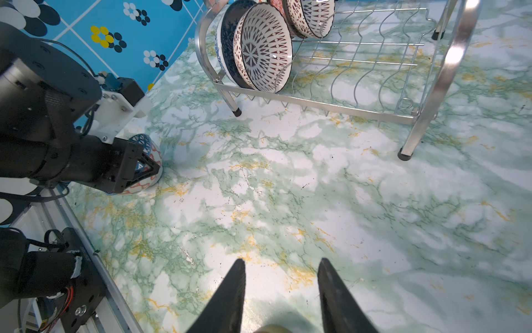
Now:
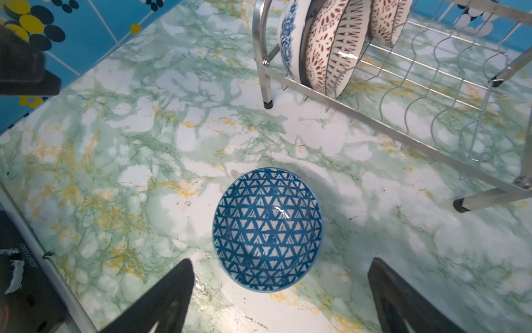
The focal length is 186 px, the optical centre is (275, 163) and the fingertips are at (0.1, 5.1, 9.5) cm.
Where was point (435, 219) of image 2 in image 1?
[380, 172]
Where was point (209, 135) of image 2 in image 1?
[196, 147]
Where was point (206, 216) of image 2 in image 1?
[193, 206]
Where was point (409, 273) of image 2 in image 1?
[356, 223]
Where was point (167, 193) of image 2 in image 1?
[168, 195]
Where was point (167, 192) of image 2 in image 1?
[168, 195]
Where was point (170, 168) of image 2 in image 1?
[170, 178]
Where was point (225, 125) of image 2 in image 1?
[207, 137]
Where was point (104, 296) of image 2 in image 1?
[128, 275]
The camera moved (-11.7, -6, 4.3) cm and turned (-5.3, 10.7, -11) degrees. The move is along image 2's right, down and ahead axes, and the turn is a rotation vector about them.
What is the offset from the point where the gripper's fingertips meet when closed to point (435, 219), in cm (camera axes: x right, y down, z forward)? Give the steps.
Match in image 1: (380, 172)
Lens distortion: small
Corrected for the turn = (380, 172) rotated by (5.3, -10.7, 11) degrees = (336, 170)
Parallax in x = 336 - 435 = -99 px
Pixels from centre = 336 - 275 = 61 px
Depth = (focal length * move right - pixels from centre * move ahead) / parallax = (186 * (-11.7) - 61 * 4.3) / (-99) = (-2176.2 - 262.3) / (-99) = -2438.5 / (-99) = 24.6 cm
Right of the camera ≈ 21.1 cm
Down from the camera ≈ 7.1 cm
Offset = (right, down, depth) - fingertips = (21.1, 7.1, 24.6) - (0.1, 5.1, 9.5) = (21.0, 2.0, 15.1) cm
Between the fingers? no
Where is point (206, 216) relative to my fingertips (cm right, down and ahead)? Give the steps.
Match in image 1: (193, 206)
Lens distortion: small
Corrected for the turn = (193, 206) rotated by (5.3, -10.7, 11) degrees = (143, 171)
Parallax in x = 143 - 206 = -63 px
Pixels from centre = 143 - 275 = -132 px
Depth = (focal length * move right - pixels from centre * move ahead) / parallax = (186 * (-11.7) - (-132) * 4.3) / (-63) = (-2176.2 - (-567.6)) / (-63) = -1608.6 / (-63) = 25.5 cm
Right of the camera ≈ -9.7 cm
Down from the camera ≈ 6.8 cm
Offset = (right, down, depth) - fingertips = (-9.7, 6.8, 25.5) - (0.1, 5.1, 9.5) = (-9.8, 1.7, 16.0) cm
Between the fingers? no
